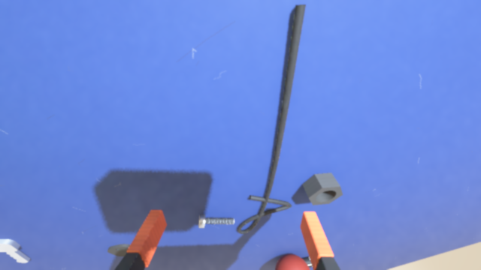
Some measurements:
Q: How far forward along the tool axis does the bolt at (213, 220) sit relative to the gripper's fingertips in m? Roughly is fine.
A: About 0.02 metres along the axis.
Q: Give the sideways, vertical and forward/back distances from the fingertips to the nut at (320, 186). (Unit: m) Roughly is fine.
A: To get to the nut at (320, 186): 0.07 metres to the right, 0.01 metres up and 0.02 metres forward.
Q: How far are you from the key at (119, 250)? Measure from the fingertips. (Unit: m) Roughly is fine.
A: Approximately 0.16 metres.
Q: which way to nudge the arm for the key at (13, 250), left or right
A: Confirmed: left.
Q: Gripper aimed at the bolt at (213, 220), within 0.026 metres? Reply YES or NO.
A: NO
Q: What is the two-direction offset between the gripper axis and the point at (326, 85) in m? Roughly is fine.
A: Go 0.05 metres to the right and 0.09 metres up.
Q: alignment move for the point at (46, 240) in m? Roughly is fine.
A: Shift 0.18 metres to the left and 0.05 metres down.
